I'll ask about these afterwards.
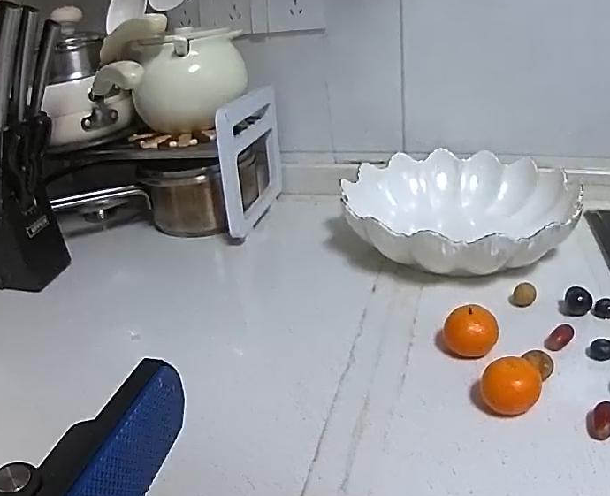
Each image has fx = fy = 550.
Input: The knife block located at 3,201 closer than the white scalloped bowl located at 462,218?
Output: yes
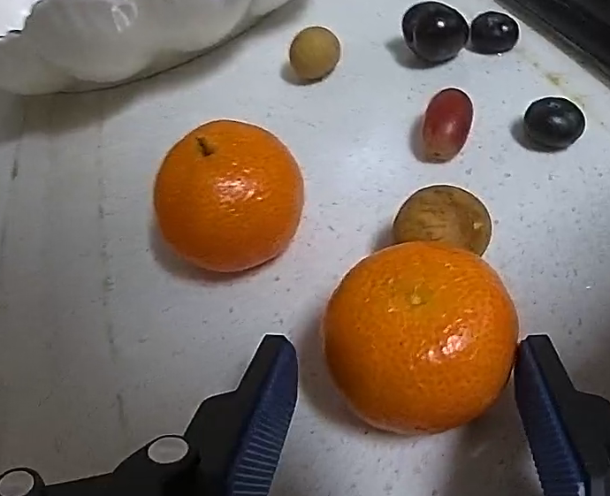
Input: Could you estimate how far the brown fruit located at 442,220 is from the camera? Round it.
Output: The range from the camera to the brown fruit located at 442,220 is 0.14 metres.
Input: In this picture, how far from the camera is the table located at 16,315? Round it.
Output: The table located at 16,315 lies at roughly 0.18 metres from the camera.
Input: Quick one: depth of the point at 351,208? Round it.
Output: Looking through the camera, the point at 351,208 is about 0.18 metres away.
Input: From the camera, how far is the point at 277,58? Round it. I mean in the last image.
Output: Relative to the camera, the point at 277,58 sits at a depth of 0.25 metres.
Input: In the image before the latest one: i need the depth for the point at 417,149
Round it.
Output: The range from the camera to the point at 417,149 is 0.76 metres.
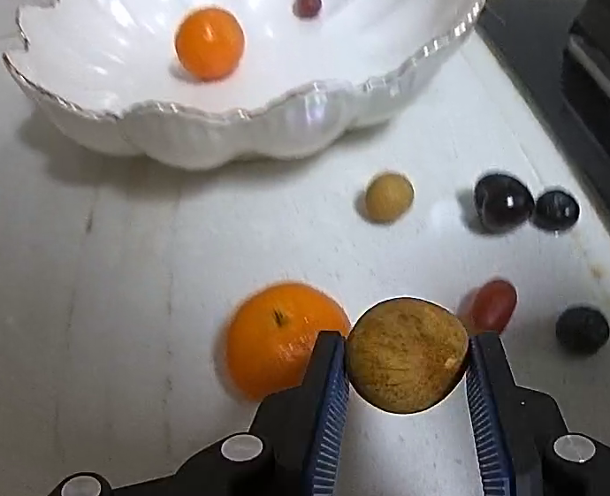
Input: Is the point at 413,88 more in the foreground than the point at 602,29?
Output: yes
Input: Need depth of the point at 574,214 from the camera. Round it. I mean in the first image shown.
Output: Looking through the camera, the point at 574,214 is about 0.51 metres away.
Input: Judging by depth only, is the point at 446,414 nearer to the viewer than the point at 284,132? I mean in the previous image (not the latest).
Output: yes
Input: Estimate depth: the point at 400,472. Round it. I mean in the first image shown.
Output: The z-distance from the camera to the point at 400,472 is 0.34 metres.
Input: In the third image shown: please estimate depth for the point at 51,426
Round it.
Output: Relative to the camera, the point at 51,426 sits at a depth of 0.20 metres.
